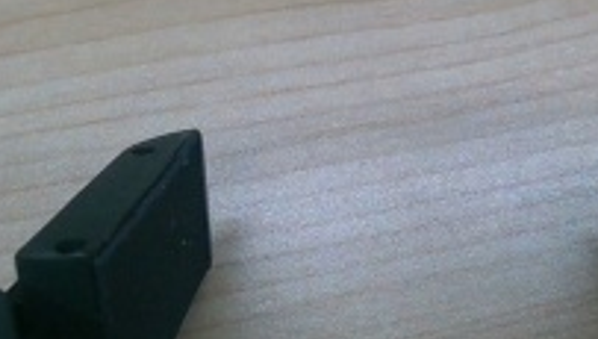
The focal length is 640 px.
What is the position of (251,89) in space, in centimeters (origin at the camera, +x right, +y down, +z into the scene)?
(-0.9, -1.5, 12.5)

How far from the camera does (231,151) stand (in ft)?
0.392

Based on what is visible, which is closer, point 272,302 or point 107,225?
point 107,225

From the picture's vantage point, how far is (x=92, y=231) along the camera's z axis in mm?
67

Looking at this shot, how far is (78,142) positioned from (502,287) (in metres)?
0.080

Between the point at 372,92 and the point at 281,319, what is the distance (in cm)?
4.6

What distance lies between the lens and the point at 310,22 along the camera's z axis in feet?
0.429

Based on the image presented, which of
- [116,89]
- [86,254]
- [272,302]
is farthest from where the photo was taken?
[116,89]

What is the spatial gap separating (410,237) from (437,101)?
0.028 m

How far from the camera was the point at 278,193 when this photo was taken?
115 millimetres

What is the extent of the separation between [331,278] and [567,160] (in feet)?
0.156

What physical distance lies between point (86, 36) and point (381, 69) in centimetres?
6.0

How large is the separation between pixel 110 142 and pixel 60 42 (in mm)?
27

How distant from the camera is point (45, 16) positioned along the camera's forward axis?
13.7cm

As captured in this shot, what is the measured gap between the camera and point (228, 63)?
128 mm

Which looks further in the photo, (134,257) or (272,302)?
(272,302)

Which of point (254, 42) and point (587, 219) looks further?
point (254, 42)

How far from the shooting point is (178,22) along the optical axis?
0.133 metres

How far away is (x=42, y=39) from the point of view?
0.440 feet

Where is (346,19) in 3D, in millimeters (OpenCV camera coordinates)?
(10, -31, 130)

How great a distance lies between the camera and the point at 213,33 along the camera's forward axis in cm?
13.1

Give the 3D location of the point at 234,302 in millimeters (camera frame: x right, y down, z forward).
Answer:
(-10, 22, 107)

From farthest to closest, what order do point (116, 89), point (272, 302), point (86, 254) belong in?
1. point (116, 89)
2. point (272, 302)
3. point (86, 254)
